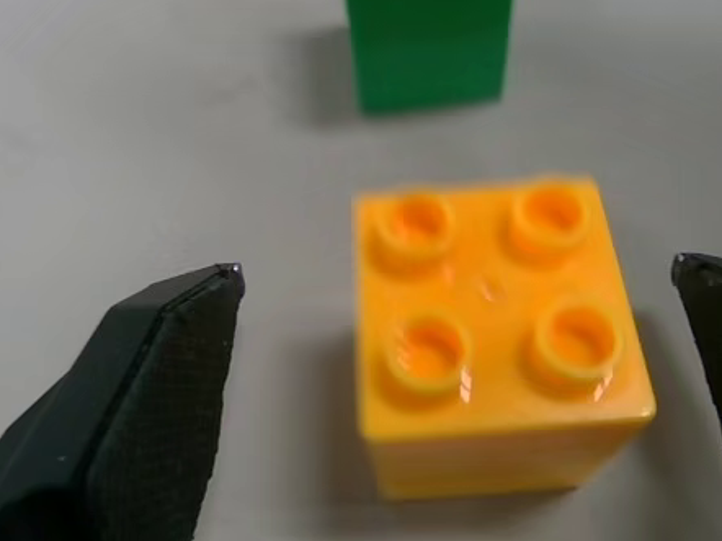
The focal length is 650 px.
would the yellow-orange cube be more than 2 in across
Yes or no?
=> No.
What distance is the yellow-orange cube from the camera at (inches)?
=> Estimated at 3.1 in.
